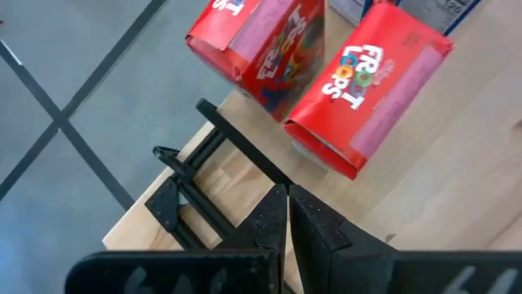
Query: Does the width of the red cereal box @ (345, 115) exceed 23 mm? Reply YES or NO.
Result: YES
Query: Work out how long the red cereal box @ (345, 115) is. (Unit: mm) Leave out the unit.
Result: 71
